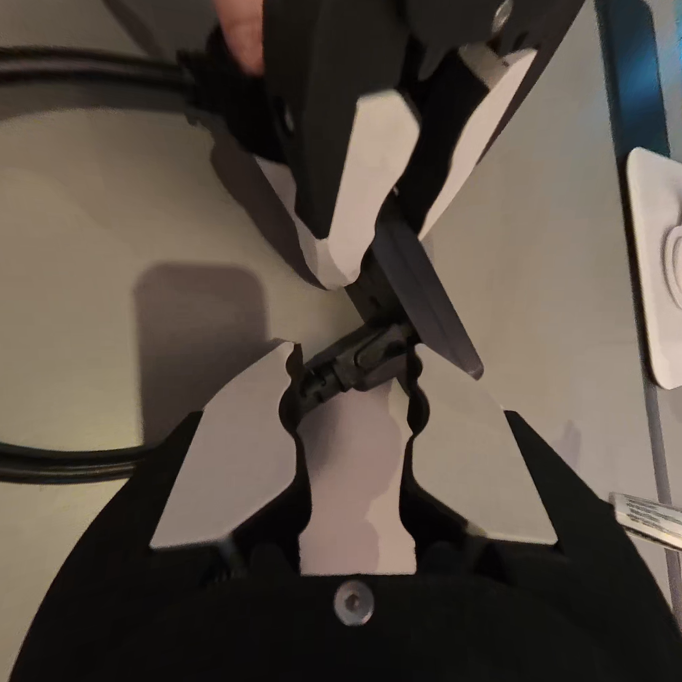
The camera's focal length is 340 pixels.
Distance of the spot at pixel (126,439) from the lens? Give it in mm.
It's 126 millimeters away.
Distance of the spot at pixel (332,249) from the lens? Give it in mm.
It's 115 millimeters away.
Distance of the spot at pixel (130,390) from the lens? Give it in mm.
It's 129 millimeters away.
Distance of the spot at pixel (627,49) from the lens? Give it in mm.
It's 334 millimeters away.
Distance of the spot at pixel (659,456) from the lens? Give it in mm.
It's 284 millimeters away.
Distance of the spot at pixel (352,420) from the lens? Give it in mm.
It's 164 millimeters away.
